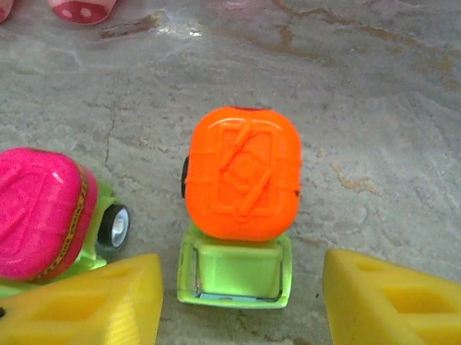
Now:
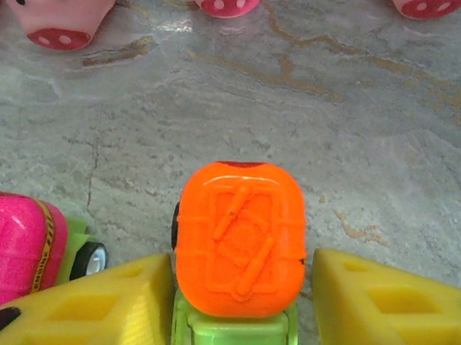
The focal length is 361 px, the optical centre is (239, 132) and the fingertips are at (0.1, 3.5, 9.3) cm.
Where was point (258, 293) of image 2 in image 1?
[257, 216]
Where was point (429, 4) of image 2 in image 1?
out of view
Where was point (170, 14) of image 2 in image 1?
out of view
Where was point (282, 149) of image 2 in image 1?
[282, 110]
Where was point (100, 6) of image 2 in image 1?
out of view
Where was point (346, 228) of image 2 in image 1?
[341, 180]
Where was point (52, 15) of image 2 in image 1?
out of view
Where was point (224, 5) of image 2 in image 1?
out of view
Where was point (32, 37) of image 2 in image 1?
[57, 10]
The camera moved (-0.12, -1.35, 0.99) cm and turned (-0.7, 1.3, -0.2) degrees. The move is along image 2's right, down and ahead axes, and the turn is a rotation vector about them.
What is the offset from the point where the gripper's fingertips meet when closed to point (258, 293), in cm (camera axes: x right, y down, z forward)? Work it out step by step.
In image 1: (257, 216)
Lens distortion: small
Without the rotation = (257, 216) rotated by (0.7, -1.3, 0.2) degrees = (248, 211)
Parallax in y = 211 - 293 = -82 px
Pixels from centre = 211 - 132 = 79 px
Depth = (focal length * move down - pixels from centre * move ahead) / parallax = (361 * (-1.35) - 79 * 0.99) / (-82) = (-487.35 - 78.21) / (-82) = -565.56 / (-82) = 6.9 cm
Right of the camera = (x - centre x) * depth / focal length = (258 - 239) * 6.9 / 361 = 0.4 cm
Down from the camera = (y - centre y) * depth / focal length = (293 - 132) * 6.9 / 361 = 3.1 cm
Offset = (right, down, depth) - fingertips = (0.4, 3.1, 6.9) - (0.1, 3.5, 9.3) = (0.3, -0.4, -2.4) cm
Would closing now pinch that exact spot? maybe
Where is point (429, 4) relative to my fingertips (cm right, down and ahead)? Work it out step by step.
In image 1: out of view, so can't triangulate
Depth by eye: about 10.3 cm
Right of the camera = (x - centre x) * depth / focal length = (429 - 239) * 10.3 / 361 = 5.4 cm
Down from the camera = (y - centre y) * depth / focal length = (4 - 132) * 10.3 / 361 = -3.7 cm
Offset = (right, down, depth) - fingertips = (5.4, -3.7, 10.3) - (0.1, 3.5, 9.3) = (5.3, -7.2, 1.0) cm
Would closing now pinch that exact spot? no
